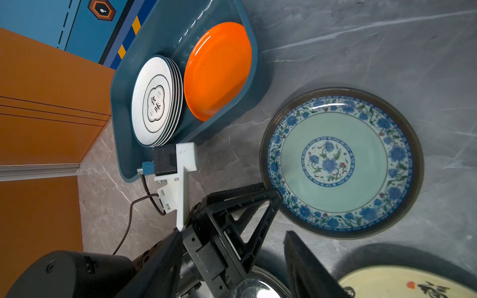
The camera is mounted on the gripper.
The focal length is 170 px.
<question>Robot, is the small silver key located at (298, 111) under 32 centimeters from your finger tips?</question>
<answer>I can't see the small silver key here.</answer>
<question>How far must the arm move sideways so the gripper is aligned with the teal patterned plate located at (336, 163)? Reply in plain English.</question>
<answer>From here, 12.1 centimeters to the right.</answer>
